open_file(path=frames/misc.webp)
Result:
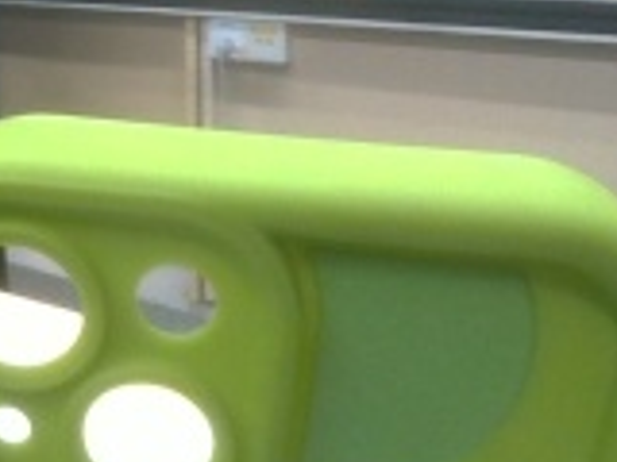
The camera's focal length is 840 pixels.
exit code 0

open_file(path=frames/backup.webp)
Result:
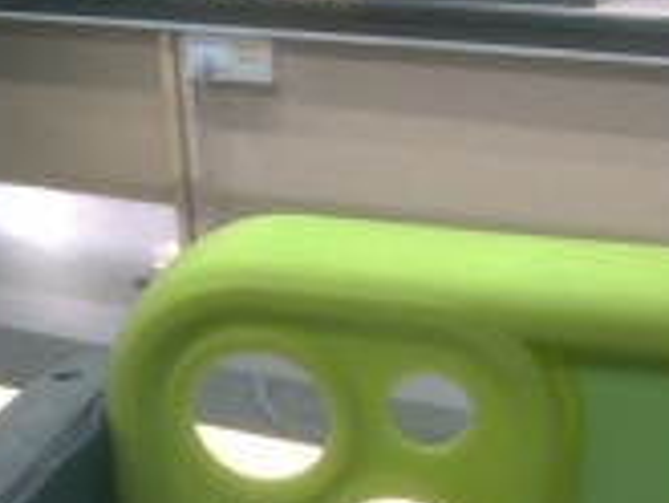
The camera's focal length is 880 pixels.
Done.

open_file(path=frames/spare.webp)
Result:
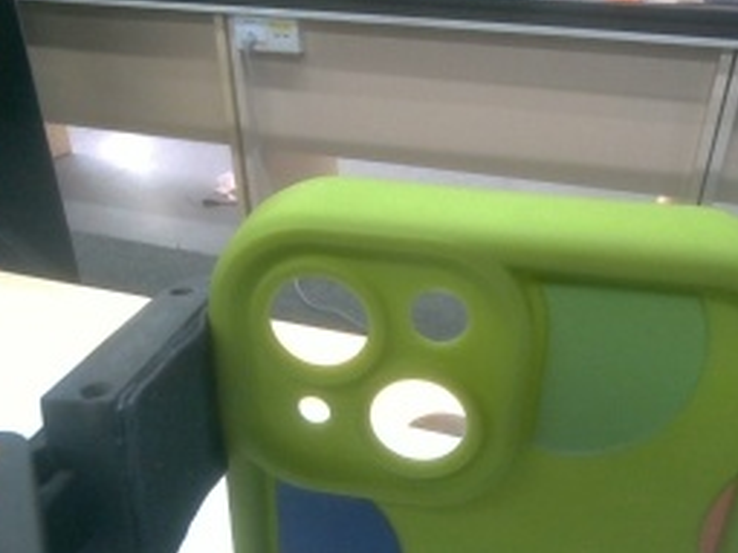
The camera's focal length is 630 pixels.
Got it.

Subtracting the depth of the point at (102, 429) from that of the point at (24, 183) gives 1310 mm.
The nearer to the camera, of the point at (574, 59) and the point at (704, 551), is the point at (704, 551).
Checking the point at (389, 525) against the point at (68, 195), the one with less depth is the point at (389, 525).
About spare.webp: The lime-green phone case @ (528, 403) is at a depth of 69 mm.
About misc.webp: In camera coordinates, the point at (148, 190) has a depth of 65 mm.
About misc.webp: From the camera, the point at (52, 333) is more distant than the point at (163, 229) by 503 mm.
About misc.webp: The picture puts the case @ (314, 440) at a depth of 73 mm.
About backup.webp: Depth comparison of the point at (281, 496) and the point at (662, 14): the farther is the point at (662, 14).
